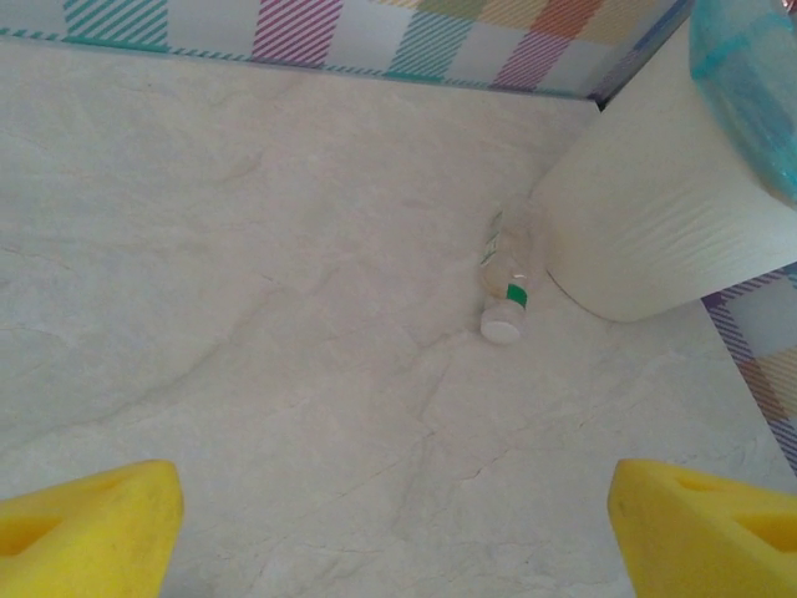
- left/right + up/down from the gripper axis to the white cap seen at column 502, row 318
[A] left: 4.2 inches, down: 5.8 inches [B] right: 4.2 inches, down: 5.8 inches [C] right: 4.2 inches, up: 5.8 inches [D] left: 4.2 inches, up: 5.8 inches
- [B] right: 4.2 inches, down: 5.8 inches
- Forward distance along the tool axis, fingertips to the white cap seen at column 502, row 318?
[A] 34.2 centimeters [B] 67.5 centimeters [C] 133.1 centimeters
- [A] 34.2 centimeters
